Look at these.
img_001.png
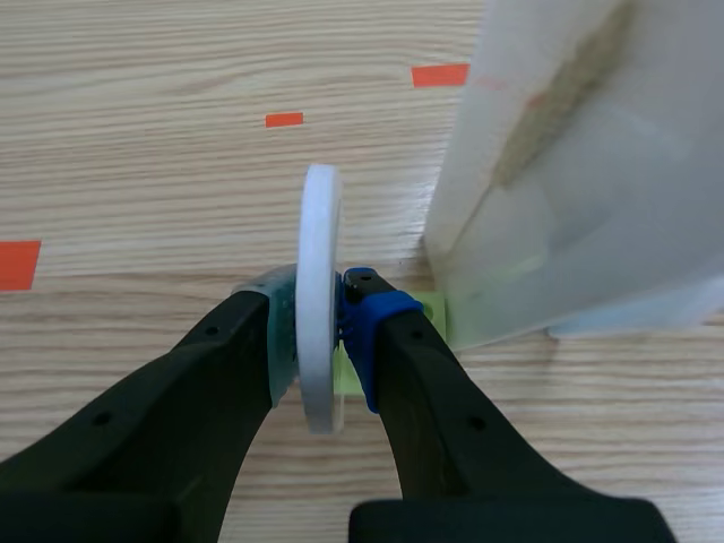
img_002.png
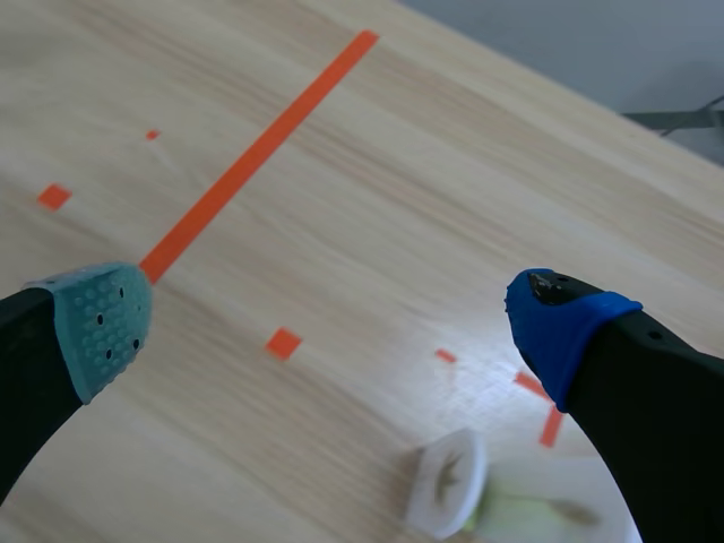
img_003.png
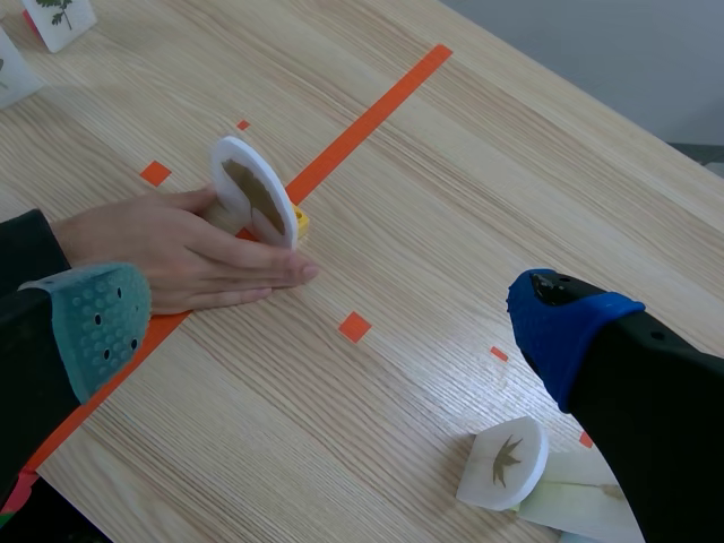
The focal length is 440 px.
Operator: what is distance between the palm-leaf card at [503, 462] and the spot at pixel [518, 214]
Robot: Roughly 236 mm.
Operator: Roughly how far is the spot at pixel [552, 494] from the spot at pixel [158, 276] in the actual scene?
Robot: Roughly 283 mm.
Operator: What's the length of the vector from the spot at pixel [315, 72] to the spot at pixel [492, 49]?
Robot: Roughly 213 mm.
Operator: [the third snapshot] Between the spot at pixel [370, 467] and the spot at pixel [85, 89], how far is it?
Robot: Roughly 413 mm.
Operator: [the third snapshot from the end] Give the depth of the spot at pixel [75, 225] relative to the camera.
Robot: Roughly 177 mm.
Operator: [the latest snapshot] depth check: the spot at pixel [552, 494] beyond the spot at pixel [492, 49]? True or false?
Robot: False.
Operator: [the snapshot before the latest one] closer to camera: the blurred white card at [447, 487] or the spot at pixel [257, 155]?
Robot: The blurred white card at [447, 487].
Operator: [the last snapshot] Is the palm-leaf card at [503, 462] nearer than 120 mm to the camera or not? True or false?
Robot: False.
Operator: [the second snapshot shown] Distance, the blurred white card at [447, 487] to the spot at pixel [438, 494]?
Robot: Roughly 11 mm.
